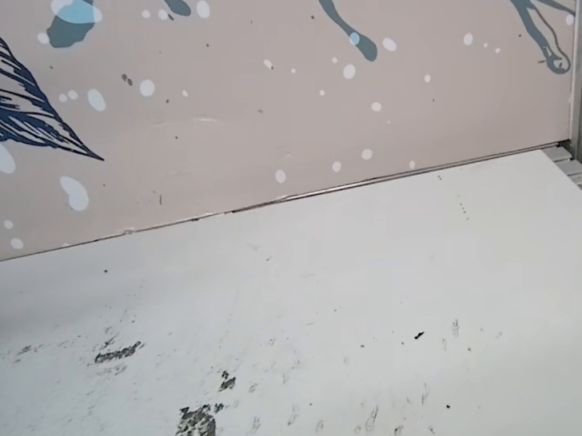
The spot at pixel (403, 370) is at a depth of 0.279 meters.
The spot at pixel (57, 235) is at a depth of 0.528 meters.
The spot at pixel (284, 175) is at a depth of 0.508 meters.
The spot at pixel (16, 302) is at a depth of 0.431 meters.
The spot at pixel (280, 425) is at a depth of 0.273 meters.
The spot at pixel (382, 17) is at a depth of 0.453 meters.
